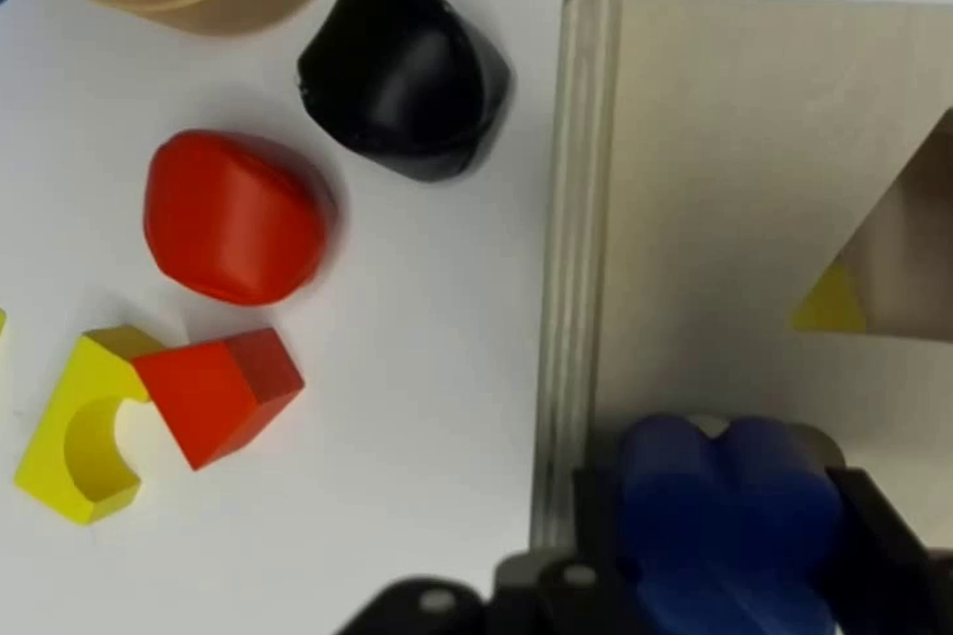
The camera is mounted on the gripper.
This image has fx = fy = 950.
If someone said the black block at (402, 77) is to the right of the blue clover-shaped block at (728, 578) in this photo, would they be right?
no
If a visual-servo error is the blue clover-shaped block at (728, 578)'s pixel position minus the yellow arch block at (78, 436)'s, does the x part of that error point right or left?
right
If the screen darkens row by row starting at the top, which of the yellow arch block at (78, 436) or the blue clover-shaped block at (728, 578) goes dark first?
the yellow arch block
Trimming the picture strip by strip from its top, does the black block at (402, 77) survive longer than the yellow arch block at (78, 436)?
no
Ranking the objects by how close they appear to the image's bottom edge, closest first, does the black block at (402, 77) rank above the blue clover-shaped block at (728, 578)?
no
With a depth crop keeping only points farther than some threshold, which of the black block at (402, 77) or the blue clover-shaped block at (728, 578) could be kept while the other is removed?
the black block
